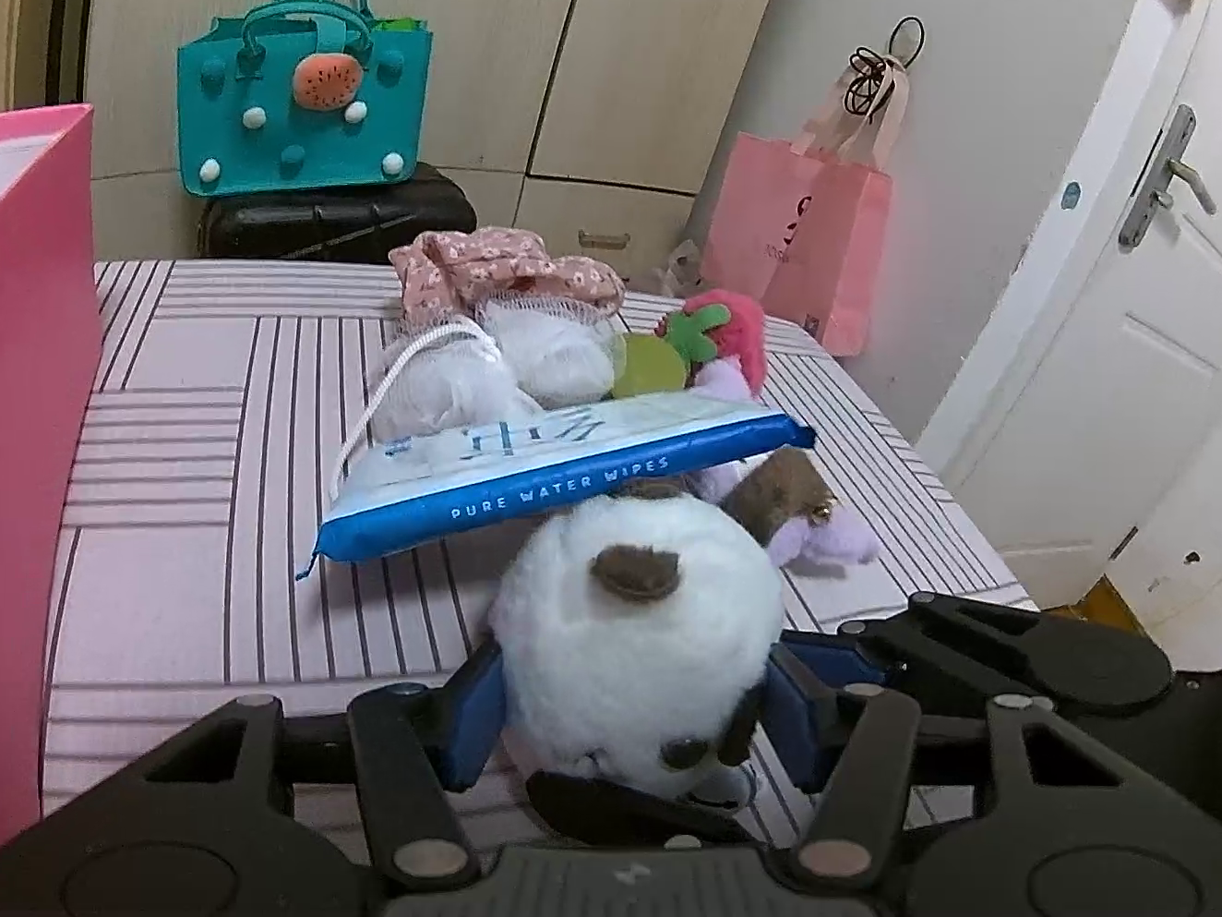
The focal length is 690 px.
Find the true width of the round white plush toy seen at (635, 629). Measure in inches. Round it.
2 in
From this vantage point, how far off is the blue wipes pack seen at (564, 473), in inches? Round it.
6 in
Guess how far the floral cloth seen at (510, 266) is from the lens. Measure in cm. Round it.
24 cm
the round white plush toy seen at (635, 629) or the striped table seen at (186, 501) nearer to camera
the round white plush toy
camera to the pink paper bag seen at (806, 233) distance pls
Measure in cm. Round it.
88 cm
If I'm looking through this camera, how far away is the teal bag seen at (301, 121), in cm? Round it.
64 cm
